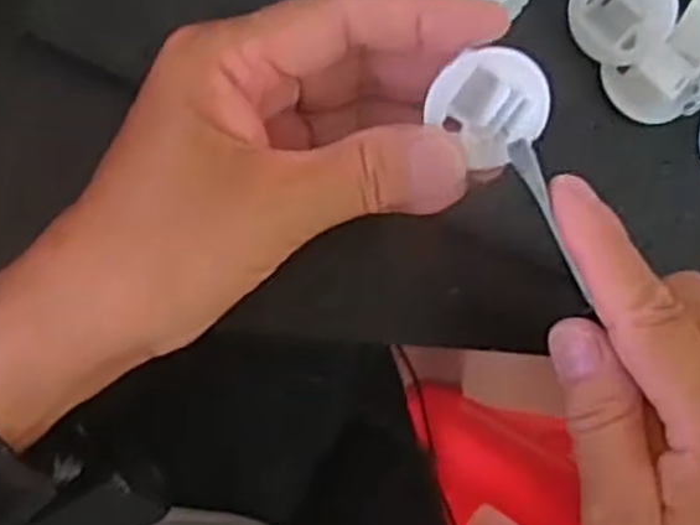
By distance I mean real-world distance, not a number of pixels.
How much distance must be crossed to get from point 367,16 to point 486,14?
3.2 cm

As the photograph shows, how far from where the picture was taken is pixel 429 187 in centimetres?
25.4

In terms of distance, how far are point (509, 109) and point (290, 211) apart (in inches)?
2.67

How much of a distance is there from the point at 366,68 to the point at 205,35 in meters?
0.048

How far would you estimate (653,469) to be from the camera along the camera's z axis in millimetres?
241

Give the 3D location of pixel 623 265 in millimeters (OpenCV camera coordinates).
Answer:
(72, 1, 244)

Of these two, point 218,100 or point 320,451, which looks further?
point 320,451

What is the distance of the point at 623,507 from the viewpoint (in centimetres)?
23.6

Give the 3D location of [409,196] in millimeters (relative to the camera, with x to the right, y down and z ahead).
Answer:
(16, -18, 253)

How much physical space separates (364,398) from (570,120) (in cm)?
22.9

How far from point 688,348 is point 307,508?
0.286 meters

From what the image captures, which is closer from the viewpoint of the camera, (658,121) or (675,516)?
(675,516)

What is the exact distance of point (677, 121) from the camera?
313mm

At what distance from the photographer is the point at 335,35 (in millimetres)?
242

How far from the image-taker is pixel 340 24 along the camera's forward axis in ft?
0.793

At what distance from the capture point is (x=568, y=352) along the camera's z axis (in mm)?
256

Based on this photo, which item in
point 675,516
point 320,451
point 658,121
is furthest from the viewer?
point 320,451

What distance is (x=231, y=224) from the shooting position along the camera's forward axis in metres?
0.235

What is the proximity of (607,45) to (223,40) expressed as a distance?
131 mm

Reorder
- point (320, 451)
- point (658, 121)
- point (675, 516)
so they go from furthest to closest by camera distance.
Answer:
1. point (320, 451)
2. point (658, 121)
3. point (675, 516)

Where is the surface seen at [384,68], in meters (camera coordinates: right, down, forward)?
(0.010, -0.055, 0.265)

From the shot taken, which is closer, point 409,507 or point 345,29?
point 345,29

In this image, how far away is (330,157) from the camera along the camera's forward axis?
0.796 ft
